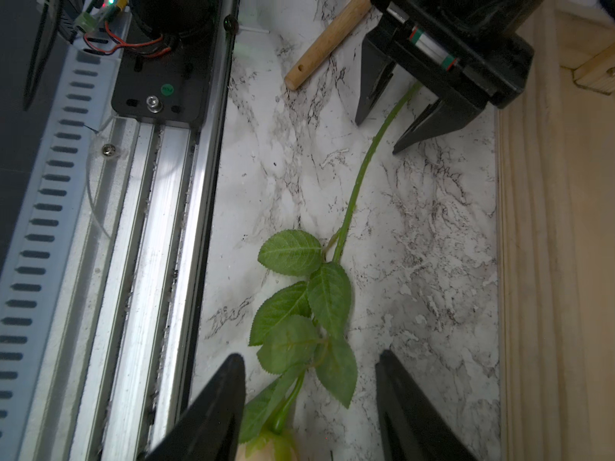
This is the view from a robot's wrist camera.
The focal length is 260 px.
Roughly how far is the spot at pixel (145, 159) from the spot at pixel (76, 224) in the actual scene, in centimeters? Looks like 6.6 centimeters.
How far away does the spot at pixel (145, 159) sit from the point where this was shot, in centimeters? 21.2 centimeters.
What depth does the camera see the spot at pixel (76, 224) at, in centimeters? Somewhere near 19.5 centimeters.
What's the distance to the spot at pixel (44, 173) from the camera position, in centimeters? 19.8 centimeters, roughly.
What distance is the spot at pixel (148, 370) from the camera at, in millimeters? 187 millimeters.
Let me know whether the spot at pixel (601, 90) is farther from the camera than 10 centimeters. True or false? True
